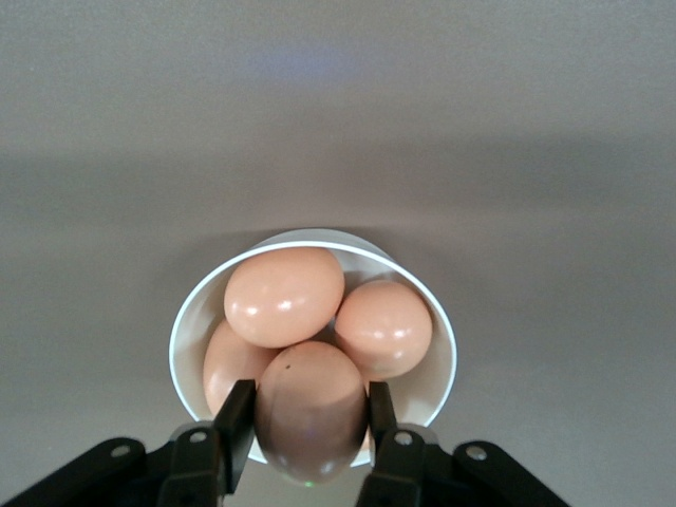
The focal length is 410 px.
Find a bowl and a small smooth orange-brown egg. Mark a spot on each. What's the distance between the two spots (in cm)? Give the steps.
Bowl: pixel (420, 391), depth ≈ 18.1 cm
Small smooth orange-brown egg: pixel (383, 321), depth ≈ 15.9 cm
Offset across the image ≈ 4.0 cm
Depth offset = 18.1 − 15.9 = 2.2 cm
Straight-line distance = √(offset across the image² + depth offset²) = √(4.0² + 2.2²) = 4.6 cm
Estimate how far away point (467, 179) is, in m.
0.181
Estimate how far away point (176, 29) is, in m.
0.157
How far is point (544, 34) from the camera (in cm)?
15.9
